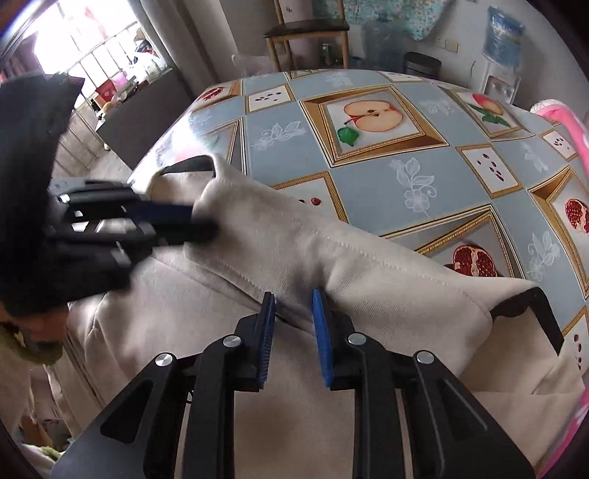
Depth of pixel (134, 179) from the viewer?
25.5 cm

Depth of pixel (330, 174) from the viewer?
18.5 cm

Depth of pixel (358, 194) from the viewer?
17.1 cm

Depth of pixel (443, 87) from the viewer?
22.1 cm

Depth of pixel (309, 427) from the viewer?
9.4 cm

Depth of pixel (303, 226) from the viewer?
13.6 cm

